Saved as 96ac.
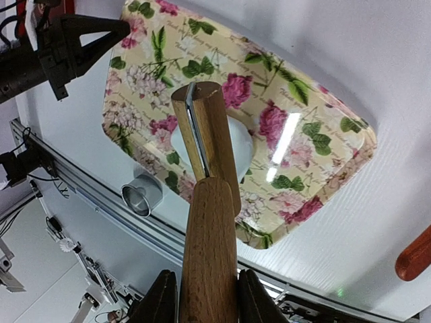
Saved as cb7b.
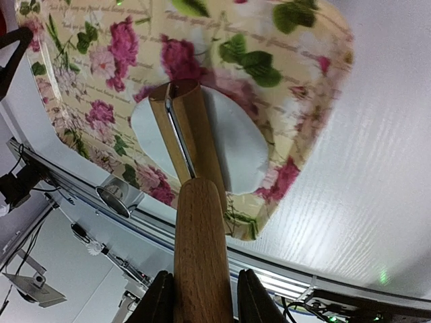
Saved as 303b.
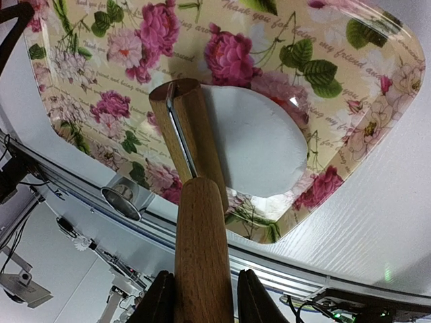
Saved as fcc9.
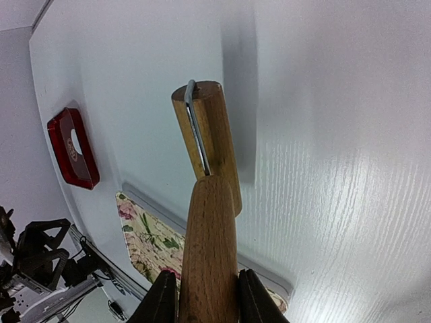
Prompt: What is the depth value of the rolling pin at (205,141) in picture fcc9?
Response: 13.5 cm

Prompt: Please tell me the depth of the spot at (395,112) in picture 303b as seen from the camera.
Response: 8.2 cm

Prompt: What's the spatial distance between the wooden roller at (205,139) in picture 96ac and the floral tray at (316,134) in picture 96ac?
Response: 12.6 cm

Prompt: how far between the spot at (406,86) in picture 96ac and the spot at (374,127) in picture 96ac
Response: 4.9 cm

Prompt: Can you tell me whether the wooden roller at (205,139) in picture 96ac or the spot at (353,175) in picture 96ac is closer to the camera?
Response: the wooden roller at (205,139) in picture 96ac

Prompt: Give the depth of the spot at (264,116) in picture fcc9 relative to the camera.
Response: 17.1 cm

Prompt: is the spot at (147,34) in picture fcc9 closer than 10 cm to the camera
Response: nope

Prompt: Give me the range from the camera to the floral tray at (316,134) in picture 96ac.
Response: 20.1 cm

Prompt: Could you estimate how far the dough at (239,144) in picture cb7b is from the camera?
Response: 14.5 cm

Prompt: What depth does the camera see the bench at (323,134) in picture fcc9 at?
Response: 14.7 cm

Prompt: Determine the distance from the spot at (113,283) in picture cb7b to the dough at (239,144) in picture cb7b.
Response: 187.4 cm

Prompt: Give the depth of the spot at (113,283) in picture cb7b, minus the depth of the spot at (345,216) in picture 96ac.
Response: 132.0 cm

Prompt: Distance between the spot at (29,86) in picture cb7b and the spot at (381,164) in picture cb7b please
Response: 42.4 cm

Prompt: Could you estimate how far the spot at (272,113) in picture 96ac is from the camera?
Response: 21.2 cm

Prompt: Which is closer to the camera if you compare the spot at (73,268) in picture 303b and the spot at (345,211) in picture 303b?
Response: the spot at (345,211) in picture 303b

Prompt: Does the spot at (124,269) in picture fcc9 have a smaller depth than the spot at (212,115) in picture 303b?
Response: nope

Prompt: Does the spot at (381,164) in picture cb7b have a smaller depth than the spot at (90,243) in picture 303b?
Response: yep

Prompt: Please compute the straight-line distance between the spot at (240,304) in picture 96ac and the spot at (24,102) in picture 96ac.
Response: 72.5 cm

